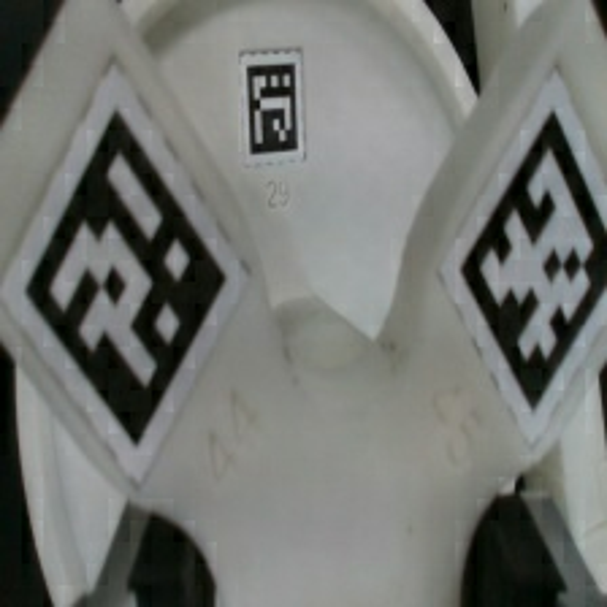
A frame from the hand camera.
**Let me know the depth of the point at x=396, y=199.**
18.8 centimeters

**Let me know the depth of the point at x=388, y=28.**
18.1 centimeters

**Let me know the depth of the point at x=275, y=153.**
18.0 centimeters

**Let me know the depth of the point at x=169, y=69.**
17.3 centimeters

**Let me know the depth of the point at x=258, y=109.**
17.9 centimeters

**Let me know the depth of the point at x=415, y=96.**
18.7 centimeters

